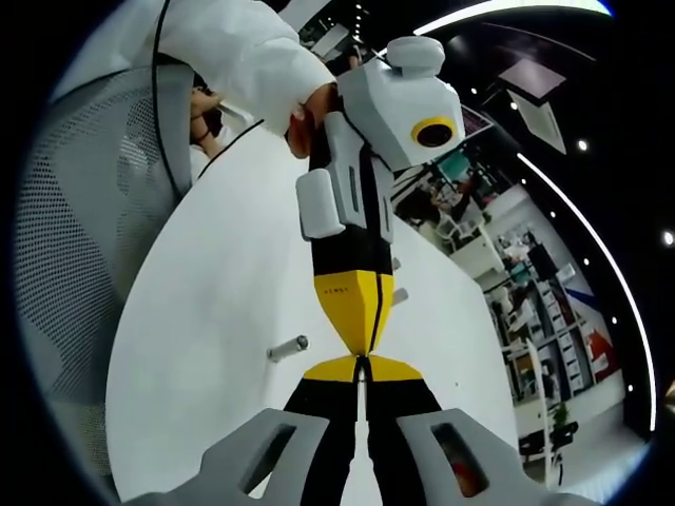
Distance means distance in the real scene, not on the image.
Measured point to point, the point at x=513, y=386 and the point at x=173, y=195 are 4.810m apart.
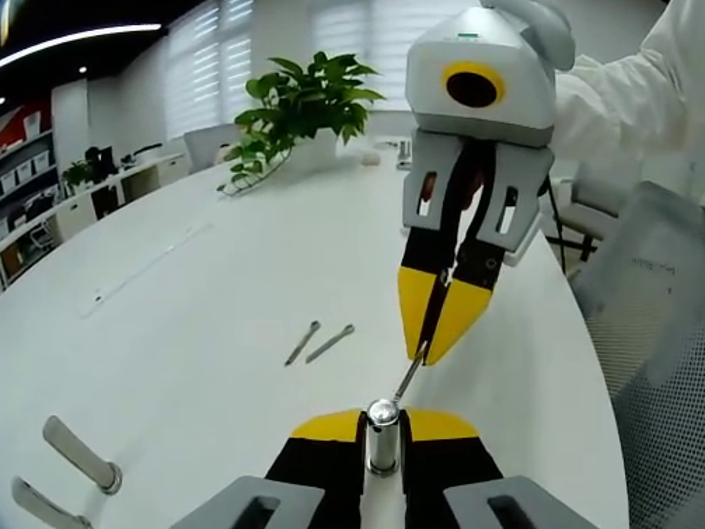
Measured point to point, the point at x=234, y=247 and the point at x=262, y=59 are 2.773m apart.
